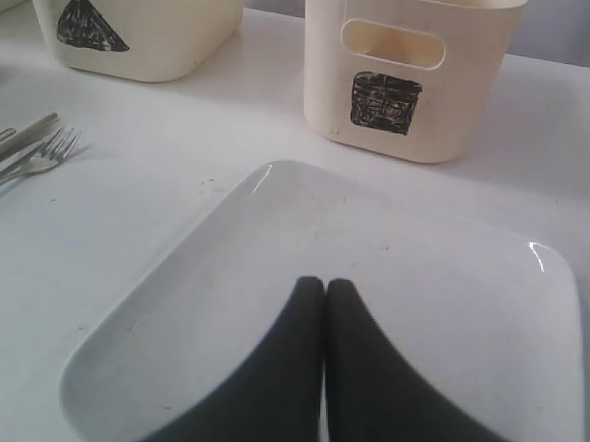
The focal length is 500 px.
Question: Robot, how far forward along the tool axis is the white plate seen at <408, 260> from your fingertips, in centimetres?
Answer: 21.8

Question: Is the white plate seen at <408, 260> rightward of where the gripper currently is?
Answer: yes

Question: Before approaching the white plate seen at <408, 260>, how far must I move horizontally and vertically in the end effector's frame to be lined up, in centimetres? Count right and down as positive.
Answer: (6.4, 11.2)

